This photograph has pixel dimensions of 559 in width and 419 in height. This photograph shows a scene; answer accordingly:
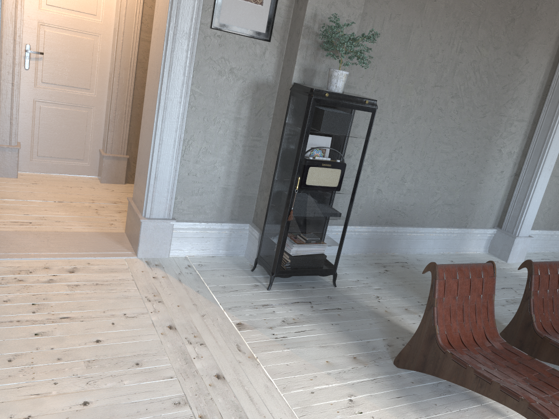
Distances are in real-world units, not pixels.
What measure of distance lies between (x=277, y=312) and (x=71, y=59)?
3316mm

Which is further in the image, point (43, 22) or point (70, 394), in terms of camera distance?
point (43, 22)

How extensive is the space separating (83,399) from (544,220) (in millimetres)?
5514

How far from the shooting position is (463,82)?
4.64 metres

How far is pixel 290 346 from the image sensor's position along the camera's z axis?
9.96ft

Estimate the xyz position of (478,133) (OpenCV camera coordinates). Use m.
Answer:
(1.97, -0.76, 4.96)

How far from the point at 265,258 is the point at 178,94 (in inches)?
52.5

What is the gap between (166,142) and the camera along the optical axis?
360 cm

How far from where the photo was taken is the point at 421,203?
195 inches

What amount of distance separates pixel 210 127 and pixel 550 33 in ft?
11.8

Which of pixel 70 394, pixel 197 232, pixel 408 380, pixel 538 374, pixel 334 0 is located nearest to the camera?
pixel 70 394

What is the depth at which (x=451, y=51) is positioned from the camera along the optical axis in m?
4.46

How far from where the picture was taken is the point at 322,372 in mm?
2847

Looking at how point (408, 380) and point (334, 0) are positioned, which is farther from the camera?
point (334, 0)

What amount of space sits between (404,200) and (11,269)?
3.33 m

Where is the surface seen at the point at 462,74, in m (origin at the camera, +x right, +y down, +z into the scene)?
(1.68, -1.25, 4.61)

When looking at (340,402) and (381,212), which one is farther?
(381,212)

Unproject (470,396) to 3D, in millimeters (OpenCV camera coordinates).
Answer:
(1100, 1083, 2884)

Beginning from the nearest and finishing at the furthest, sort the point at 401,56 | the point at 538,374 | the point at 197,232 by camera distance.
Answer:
the point at 538,374 → the point at 197,232 → the point at 401,56

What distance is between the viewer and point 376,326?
11.4 feet

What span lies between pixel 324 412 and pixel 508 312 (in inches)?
92.4

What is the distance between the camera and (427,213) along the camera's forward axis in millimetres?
5040

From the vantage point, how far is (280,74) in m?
3.82
